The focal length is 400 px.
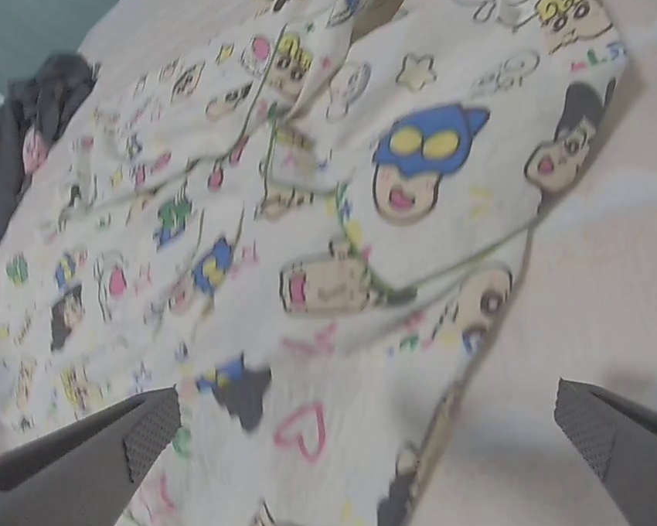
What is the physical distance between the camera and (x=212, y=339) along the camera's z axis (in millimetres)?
196

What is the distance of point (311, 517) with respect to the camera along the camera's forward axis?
0.136 m

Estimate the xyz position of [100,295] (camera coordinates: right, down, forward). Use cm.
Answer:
(-18.1, 3.0, 29.9)

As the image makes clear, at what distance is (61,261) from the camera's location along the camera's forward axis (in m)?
0.377

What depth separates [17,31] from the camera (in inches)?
65.25

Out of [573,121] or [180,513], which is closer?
[573,121]

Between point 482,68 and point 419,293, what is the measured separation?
0.112 m

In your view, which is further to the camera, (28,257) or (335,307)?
(28,257)

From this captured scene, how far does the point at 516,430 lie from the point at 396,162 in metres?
0.105

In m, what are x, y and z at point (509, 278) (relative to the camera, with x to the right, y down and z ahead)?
(0.064, 0.007, 0.134)

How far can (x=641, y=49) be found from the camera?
132mm

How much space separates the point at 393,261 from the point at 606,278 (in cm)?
7.7

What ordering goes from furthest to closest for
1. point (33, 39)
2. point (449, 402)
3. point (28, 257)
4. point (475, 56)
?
point (33, 39) > point (28, 257) > point (475, 56) > point (449, 402)

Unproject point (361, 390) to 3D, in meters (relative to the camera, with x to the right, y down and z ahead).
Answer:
(0.012, 0.047, 0.145)

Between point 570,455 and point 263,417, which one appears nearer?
point 570,455

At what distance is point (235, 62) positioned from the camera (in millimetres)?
336

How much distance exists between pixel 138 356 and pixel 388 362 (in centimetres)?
16.3

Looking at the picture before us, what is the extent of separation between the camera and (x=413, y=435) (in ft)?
0.428

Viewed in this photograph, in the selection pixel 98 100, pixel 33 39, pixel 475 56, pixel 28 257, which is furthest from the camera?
pixel 33 39

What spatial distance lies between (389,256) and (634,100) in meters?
0.124

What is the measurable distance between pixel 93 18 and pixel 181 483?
2264mm

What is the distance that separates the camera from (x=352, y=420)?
0.142 metres

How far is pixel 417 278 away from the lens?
0.148 meters
